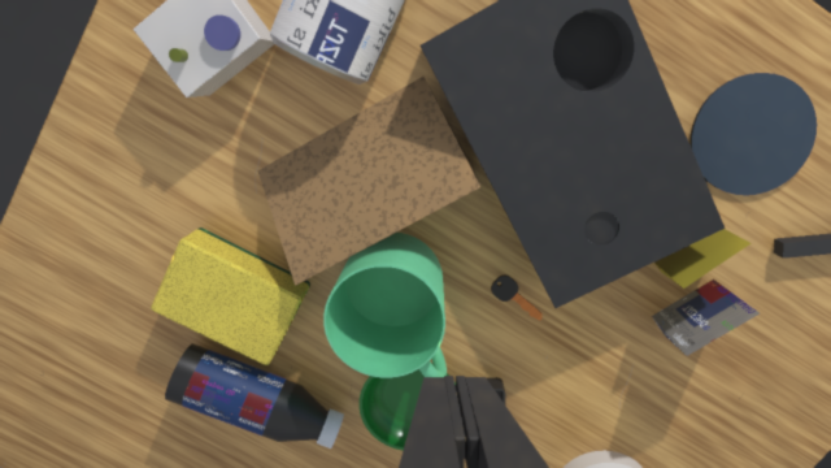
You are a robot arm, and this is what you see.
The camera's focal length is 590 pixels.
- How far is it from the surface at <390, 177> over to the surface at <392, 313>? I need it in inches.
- Approximately 5 in
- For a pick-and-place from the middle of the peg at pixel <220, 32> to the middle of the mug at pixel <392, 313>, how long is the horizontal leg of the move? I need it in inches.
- Approximately 9 in
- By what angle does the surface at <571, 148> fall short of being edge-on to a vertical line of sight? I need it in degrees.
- Approximately 90°
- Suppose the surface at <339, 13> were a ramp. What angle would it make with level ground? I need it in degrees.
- Approximately 11°
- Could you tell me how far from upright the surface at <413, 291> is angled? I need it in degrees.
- Approximately 90°
